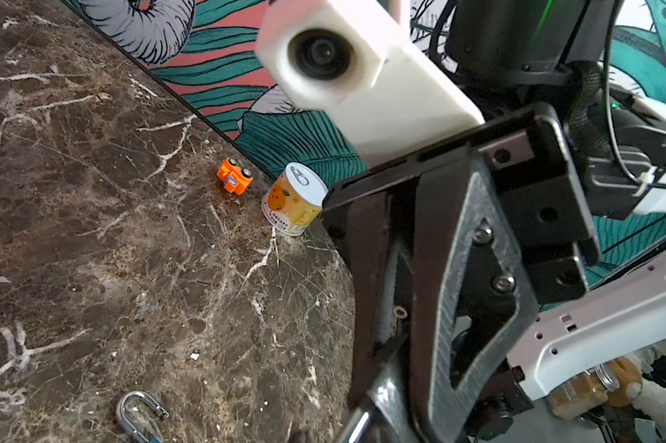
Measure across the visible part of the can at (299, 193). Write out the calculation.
Physical size: about 9.1 cm
Opposite edges: (275, 227), (314, 173)
Apparent size = sqrt((314 - 275)^2 + (227 - 173)^2) = 67 px
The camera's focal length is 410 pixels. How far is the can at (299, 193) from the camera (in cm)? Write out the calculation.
Distance from the camera = focal length * physical size / apparent size = 410 * 9.1 / 67 = 55.7 cm
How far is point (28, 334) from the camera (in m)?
0.304
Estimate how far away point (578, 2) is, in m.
0.172
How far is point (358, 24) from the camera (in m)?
0.120
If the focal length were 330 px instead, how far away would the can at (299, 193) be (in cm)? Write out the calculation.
Distance from the camera = focal length * physical size / apparent size = 330 * 9.1 / 67 = 44.8 cm
